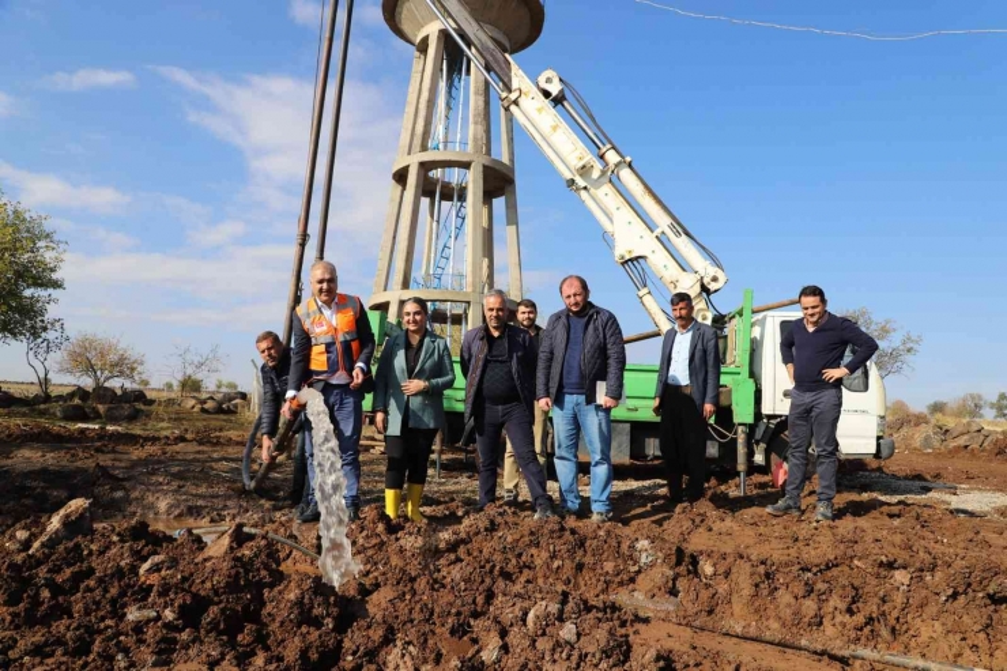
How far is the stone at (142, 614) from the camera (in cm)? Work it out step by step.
Opposite edges: (126, 614), (158, 614)
Actual size: about 13.5 cm
Apparent size = 158 - 126 = 32 px
Focal length: about 720 px
Depth = focal length * actual size / apparent size = 720 * 13.5 / 32 = 303.8 cm
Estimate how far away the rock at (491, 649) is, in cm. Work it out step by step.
Opposite edges: (502, 640), (484, 664)
Actual size: about 12.2 cm
Apparent size = sqrt((502 - 484)^2 + (664 - 640)^2) = 30 px
Depth = focal length * actual size / apparent size = 720 * 12.2 / 30 = 292.8 cm
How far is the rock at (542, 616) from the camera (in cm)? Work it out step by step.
Opposite edges: (526, 616), (562, 616)
Actual size: about 15.4 cm
Apparent size = 562 - 526 = 36 px
Depth = focal length * actual size / apparent size = 720 * 15.4 / 36 = 308.0 cm
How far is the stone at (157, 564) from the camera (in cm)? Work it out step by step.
Opposite edges: (138, 570), (172, 561)
Actual size: about 17.7 cm
Apparent size = sqrt((172 - 138)^2 + (570 - 561)^2) = 35 px
Depth = focal length * actual size / apparent size = 720 * 17.7 / 35 = 364.1 cm
